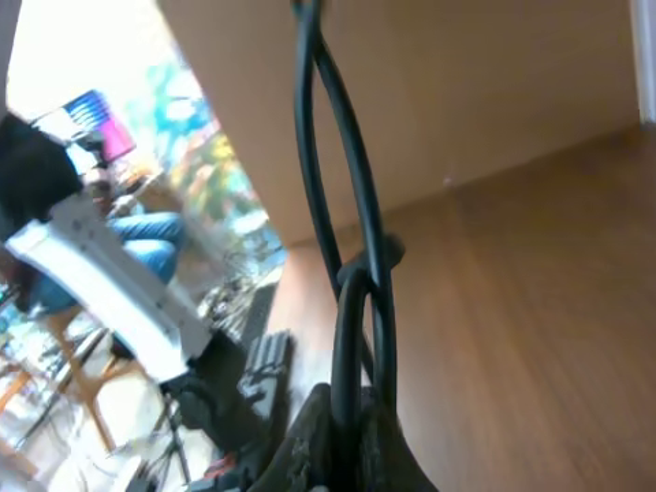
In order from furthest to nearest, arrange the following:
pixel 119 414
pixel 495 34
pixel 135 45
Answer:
pixel 135 45 → pixel 119 414 → pixel 495 34

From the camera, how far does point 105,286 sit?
42.6 centimetres

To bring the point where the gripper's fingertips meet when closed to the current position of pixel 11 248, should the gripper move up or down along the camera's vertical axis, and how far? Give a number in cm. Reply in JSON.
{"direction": "up", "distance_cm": 3.3}

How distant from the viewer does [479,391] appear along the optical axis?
49.2 cm

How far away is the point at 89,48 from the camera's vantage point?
2.360 m

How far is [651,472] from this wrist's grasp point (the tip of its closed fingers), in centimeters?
40.3

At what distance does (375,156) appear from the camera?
0.931 meters

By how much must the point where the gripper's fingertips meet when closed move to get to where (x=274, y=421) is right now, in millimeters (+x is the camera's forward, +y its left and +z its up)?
(471, 72, -188)

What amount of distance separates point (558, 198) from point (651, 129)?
0.281 metres

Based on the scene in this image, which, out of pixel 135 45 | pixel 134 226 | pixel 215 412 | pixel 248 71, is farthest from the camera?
pixel 135 45

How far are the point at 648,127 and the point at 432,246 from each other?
50.0 centimetres

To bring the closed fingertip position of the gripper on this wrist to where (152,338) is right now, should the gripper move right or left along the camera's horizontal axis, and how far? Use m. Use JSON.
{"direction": "left", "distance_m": 0.178}

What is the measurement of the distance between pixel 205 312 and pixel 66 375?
79.1 cm

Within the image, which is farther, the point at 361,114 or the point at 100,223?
the point at 361,114

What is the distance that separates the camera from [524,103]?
85.6 centimetres

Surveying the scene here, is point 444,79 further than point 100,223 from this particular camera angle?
Yes

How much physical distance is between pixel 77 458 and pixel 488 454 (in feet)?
6.943

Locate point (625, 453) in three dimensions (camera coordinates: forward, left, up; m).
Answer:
(0.374, -0.262, -0.183)

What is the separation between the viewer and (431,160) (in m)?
0.925

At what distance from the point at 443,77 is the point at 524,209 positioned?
0.300 m

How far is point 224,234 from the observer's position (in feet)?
9.185

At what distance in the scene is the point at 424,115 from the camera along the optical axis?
88.3 cm

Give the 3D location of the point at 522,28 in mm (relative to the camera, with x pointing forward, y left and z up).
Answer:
(795, -360, 402)

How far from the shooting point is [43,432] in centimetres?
199.0

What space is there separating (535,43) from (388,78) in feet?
0.915

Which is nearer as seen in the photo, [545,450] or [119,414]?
[545,450]

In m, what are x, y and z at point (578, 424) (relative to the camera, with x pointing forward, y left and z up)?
(0.413, -0.242, -0.172)
